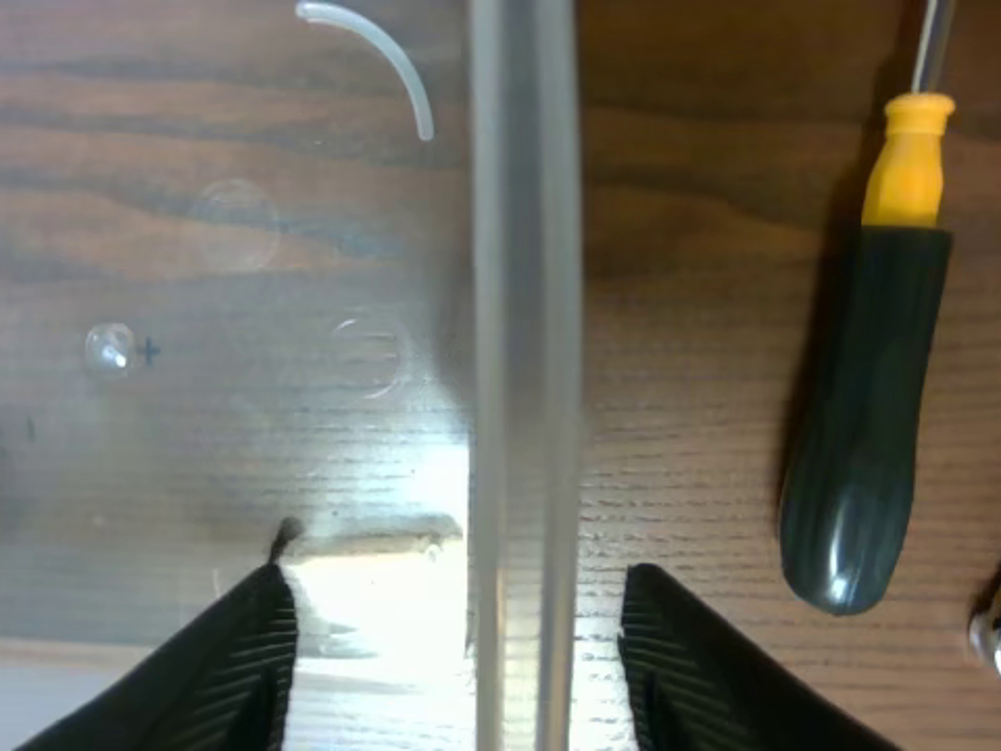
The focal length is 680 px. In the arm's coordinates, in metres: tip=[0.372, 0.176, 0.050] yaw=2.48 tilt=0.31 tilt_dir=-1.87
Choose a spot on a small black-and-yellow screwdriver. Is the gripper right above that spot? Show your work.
Small black-and-yellow screwdriver: at (847, 493)
Spot straight below the gripper: (486, 489)
Gap right in the image: about 0.069 m
Gap up in the image: about 0.007 m
Image right, in the arm's axes = (cos(yaw), sin(yaw)) = (cos(2.48), sin(2.48)) = (-0.789, 0.614)
Image up, in the arm's axes = (-sin(yaw), cos(yaw)) = (-0.614, -0.789)
Move = gap right * image right + gap up * image up = 0.069 * (-0.789, 0.614) + 0.007 * (-0.614, -0.789) = (-0.059, 0.037) m
Goal = tip + move = (0.372, 0.176) + (-0.059, 0.037) = (0.313, 0.213) m
Length of the move = sqrt((-0.059)^2 + 0.037^2) = 0.070 m
Lined up (within 0.02 m)? 0.070 >= 0.02, so no
